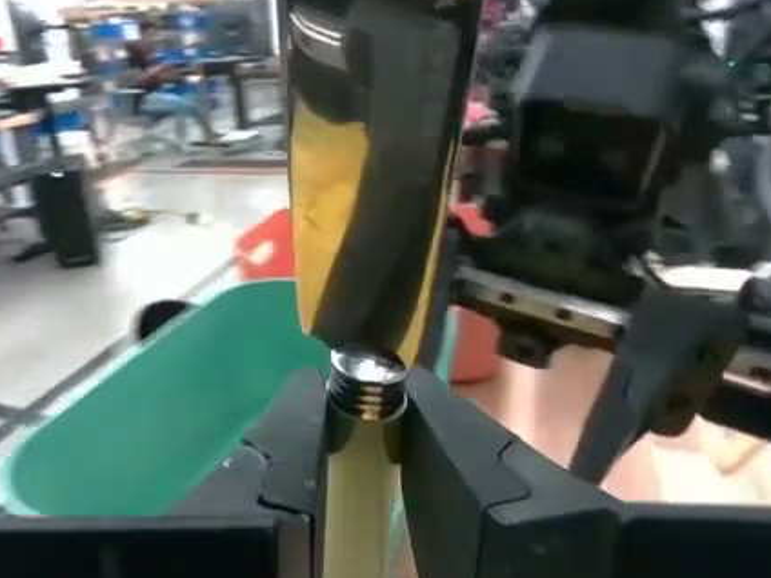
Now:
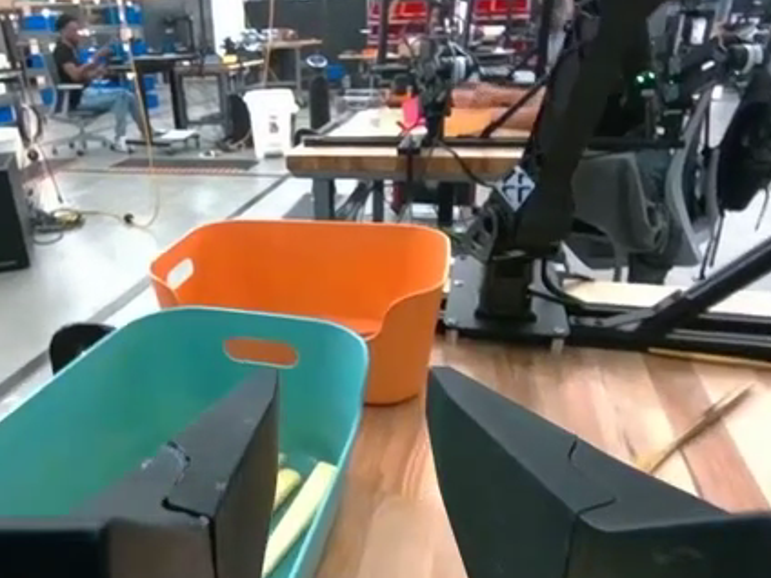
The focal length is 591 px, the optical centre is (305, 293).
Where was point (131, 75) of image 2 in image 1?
[195, 78]
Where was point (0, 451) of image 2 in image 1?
[109, 402]
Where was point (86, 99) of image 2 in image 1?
[150, 102]
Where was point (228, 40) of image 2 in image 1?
hidden
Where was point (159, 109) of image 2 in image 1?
[221, 111]
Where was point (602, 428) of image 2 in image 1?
hidden
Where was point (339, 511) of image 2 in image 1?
hidden
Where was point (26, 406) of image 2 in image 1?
[131, 363]
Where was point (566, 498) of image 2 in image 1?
on the gripper
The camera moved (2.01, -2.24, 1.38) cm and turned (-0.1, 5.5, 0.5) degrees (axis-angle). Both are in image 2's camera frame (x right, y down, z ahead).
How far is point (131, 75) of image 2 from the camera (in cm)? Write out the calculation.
In image 1: (195, 78)
Lens distortion: small
With the camera's turn undone = (195, 78) rotated by (0.1, -5.5, -0.5) degrees = (133, 73)
Parallax in x = 133 - 131 = 2 px, too small to triangulate
Estimated depth ≈ 536.7 cm
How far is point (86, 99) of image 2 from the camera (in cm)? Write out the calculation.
In image 1: (150, 102)
Lens distortion: small
With the camera's turn undone = (150, 102) rotated by (0.1, -5.5, -0.5) degrees = (86, 97)
Parallax in y = 97 - 99 = -2 px, too small to triangulate
Estimated depth ≈ 553.5 cm
